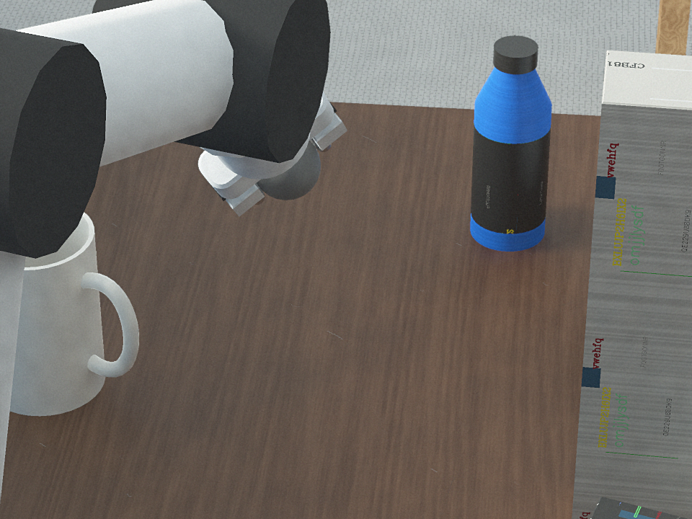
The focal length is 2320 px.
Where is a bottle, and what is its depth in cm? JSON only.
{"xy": [511, 150], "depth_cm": 158.0}
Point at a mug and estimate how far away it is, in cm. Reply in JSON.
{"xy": [67, 329], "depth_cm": 144.9}
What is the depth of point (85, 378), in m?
1.479
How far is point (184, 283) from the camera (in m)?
1.597
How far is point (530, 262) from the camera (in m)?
1.617
